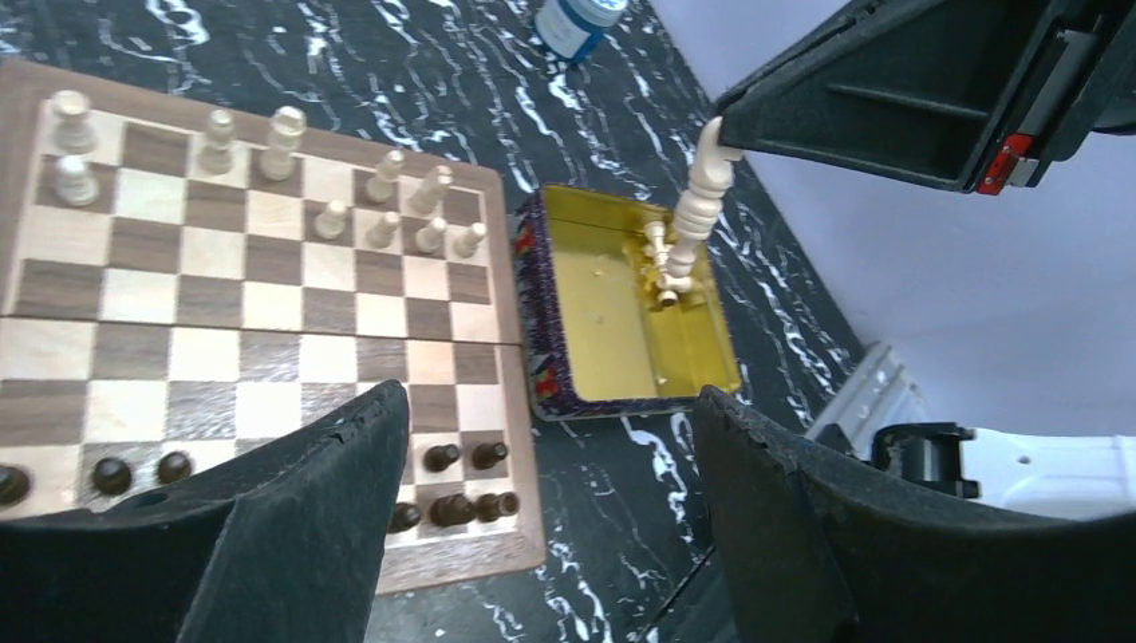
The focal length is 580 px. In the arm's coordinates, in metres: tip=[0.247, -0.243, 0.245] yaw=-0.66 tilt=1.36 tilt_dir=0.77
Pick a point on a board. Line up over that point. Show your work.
Board: pixel (202, 324)
Going straight down, the gripper lands at: (341, 500)
Error right in the image ~ -0.084 m
Error up in the image ~ 0.082 m
Image right, in the arm's axes = (cos(yaw), sin(yaw)) = (cos(-0.66), sin(-0.66)) = (0.790, -0.613)
Image up, in the arm's axes = (-sin(yaw), cos(yaw)) = (0.613, 0.790)
Move = error right * image right + error up * image up = -0.084 * (0.790, -0.613) + 0.082 * (0.613, 0.790) = (-0.016, 0.116) m
New position = tip + move = (0.247, -0.243) + (-0.016, 0.116) = (0.231, -0.127) m
Distance to move = sqrt((-0.016)**2 + 0.116**2) = 0.117 m
Lined up to begin with (within 0.02 m)? 0.117 >= 0.02, so no
